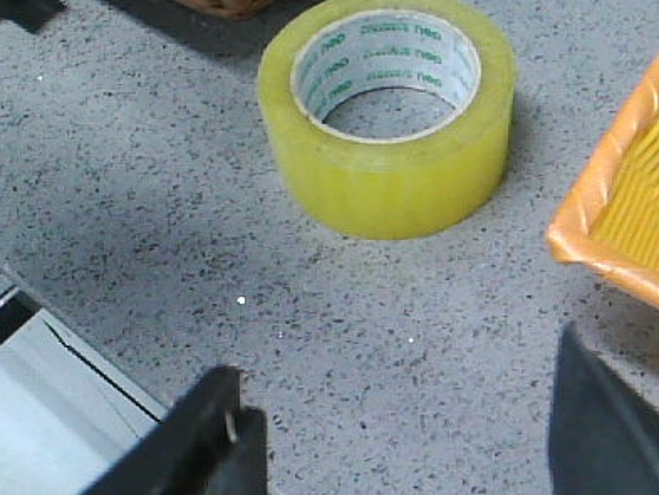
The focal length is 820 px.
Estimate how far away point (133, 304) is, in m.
0.348
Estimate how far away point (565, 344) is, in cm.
11.5
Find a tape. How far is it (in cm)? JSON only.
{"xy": [366, 41], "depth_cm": 39.1}
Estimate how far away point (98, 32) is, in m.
0.454
